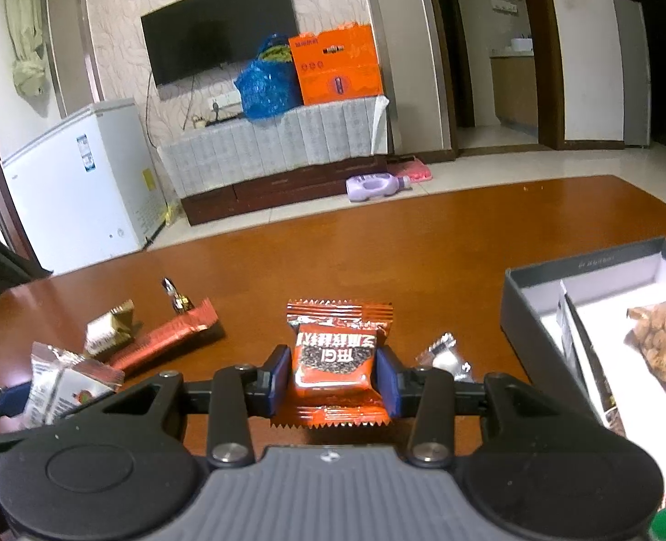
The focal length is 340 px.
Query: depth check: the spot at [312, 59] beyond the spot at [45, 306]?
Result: yes
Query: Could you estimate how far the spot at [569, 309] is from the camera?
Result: 0.18 meters
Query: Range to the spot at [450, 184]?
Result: 1.88 meters
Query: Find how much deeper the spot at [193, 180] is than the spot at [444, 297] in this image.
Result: 1.59 meters
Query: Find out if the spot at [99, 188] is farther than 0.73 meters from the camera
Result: yes
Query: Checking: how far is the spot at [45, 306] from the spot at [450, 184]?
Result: 1.96 meters
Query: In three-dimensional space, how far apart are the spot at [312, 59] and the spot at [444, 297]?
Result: 1.73 meters
